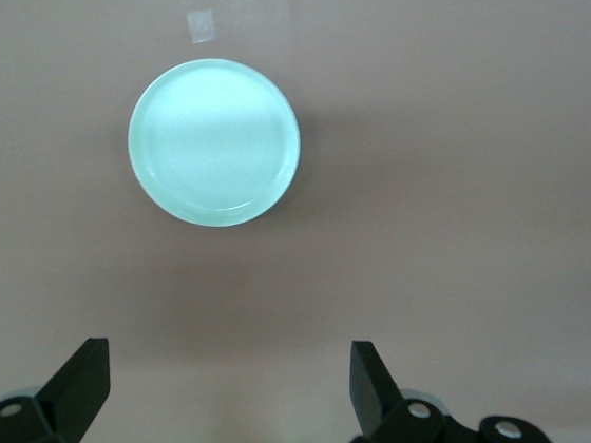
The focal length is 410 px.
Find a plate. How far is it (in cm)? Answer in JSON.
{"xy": [214, 134], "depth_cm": 45.6}
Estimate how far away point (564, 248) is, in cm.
50.7
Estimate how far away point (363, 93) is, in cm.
44.3
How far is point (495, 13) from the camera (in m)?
0.417
